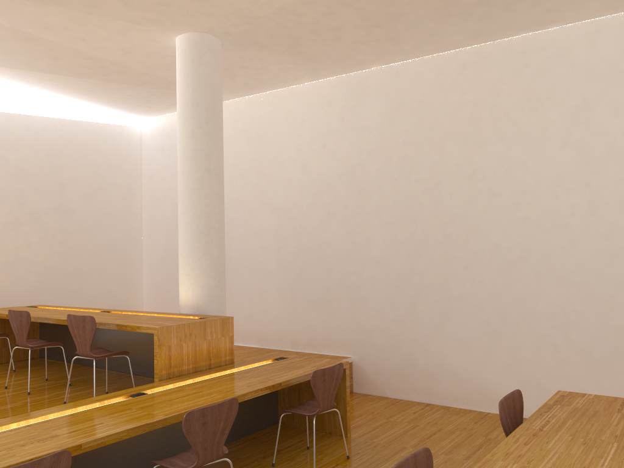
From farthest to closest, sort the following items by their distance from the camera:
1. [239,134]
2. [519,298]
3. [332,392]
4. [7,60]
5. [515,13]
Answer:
1. [239,134]
2. [7,60]
3. [519,298]
4. [515,13]
5. [332,392]

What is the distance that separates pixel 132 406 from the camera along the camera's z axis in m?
3.16

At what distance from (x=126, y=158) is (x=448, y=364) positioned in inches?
214

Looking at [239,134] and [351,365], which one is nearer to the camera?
[351,365]

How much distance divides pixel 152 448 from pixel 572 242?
368 centimetres

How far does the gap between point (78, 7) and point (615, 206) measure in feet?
15.4

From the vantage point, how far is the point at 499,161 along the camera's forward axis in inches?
195

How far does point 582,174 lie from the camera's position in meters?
4.54

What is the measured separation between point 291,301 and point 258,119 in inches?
90.5

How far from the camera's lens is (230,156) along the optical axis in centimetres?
703

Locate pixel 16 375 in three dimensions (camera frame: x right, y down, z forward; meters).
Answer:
(-2.89, 1.39, 5.29)

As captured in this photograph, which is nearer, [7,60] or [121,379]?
[121,379]

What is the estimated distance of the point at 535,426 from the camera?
8.59ft

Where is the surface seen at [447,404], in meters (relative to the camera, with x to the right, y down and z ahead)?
(1.30, 1.64, 5.20)

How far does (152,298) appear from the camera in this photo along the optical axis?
26.0ft

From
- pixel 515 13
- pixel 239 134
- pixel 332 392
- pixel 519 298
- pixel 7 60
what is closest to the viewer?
pixel 332 392

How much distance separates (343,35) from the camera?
4.98m

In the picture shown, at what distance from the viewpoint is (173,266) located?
7.66 meters

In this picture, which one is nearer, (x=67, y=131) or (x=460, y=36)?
(x=460, y=36)

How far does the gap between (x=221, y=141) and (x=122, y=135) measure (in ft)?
11.4

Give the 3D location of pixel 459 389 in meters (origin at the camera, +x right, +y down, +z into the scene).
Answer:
(1.40, 1.48, 5.13)

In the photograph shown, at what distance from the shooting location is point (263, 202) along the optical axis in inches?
263

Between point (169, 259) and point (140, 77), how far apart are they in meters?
2.64
